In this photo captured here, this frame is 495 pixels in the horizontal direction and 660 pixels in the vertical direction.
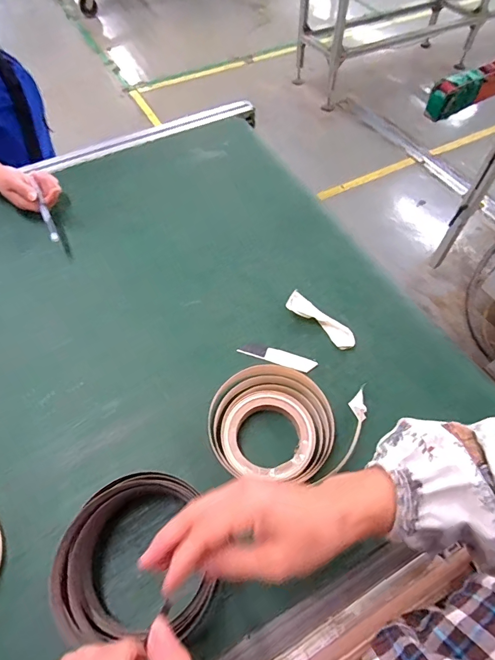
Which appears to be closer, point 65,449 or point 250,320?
point 65,449

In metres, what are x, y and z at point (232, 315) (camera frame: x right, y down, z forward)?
(-0.021, -0.021, 0.572)

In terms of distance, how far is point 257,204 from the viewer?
0.684 meters

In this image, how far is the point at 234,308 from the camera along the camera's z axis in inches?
22.69

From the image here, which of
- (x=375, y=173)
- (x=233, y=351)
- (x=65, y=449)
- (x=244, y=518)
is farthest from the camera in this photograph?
(x=375, y=173)

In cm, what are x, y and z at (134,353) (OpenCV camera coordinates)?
(-15.7, 3.3, 55.1)

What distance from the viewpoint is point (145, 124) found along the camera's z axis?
2448 millimetres

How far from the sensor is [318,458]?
452mm

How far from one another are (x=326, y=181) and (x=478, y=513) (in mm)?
2571

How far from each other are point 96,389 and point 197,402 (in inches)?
5.24

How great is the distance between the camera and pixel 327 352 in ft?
1.780

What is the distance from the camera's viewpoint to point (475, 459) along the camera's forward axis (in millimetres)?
312

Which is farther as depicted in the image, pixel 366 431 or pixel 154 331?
pixel 154 331

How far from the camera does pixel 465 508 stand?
0.279m

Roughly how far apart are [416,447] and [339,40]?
241.4 cm

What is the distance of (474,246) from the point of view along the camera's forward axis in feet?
6.521

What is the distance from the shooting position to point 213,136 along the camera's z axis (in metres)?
0.775

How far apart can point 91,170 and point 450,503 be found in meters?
0.779

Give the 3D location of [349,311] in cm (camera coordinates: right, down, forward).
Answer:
(14.6, -2.6, 56.8)

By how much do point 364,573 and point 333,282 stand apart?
0.370m

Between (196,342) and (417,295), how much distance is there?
1.524 m

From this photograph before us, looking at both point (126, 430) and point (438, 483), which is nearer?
point (438, 483)

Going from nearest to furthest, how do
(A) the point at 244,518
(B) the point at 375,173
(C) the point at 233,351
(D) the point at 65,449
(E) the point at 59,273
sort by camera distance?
(A) the point at 244,518, (D) the point at 65,449, (C) the point at 233,351, (E) the point at 59,273, (B) the point at 375,173
